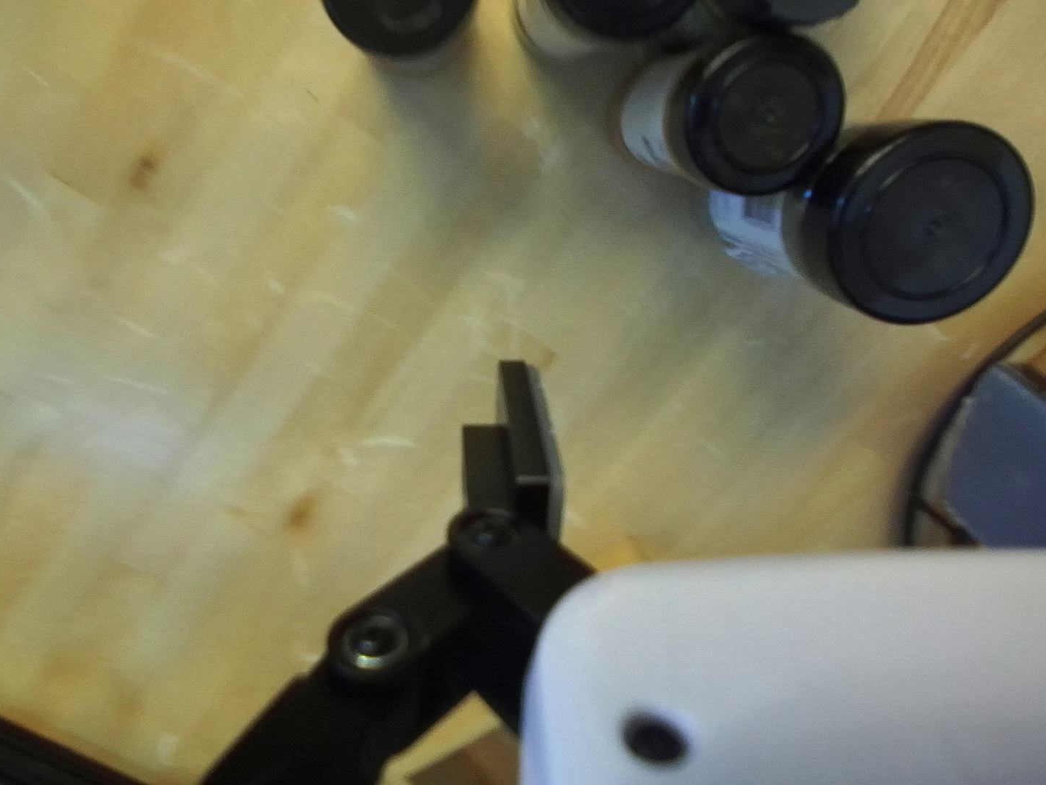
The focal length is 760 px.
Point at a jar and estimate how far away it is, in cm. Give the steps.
Location: (901, 232)
Opposite edges: (847, 142), (927, 321)
Span in pixels = sqrt((927 - 847)^2 + (321 - 142)^2) = 196 px
Actual span: about 5.4 cm
Distance from the camera = focal length * actual span / span in pixels = 760 * 5.4 / 196 = 20.9 cm
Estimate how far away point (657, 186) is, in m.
0.323
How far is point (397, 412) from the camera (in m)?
0.355
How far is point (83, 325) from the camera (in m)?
0.340
